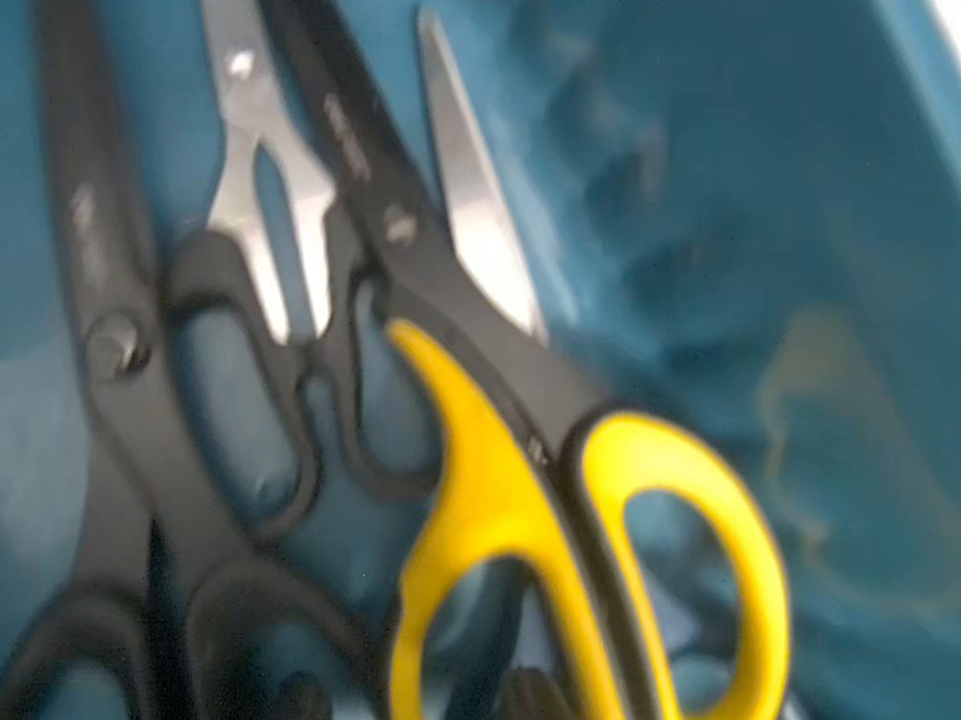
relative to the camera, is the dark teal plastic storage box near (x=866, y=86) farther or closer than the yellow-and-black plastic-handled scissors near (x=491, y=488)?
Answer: Closer
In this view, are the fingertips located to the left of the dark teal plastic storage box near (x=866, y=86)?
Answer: Yep
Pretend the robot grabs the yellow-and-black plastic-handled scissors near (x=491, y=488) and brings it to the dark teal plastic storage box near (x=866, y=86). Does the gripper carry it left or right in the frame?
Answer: Right
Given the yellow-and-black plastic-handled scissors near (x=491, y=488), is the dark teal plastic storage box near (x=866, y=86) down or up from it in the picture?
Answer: Up
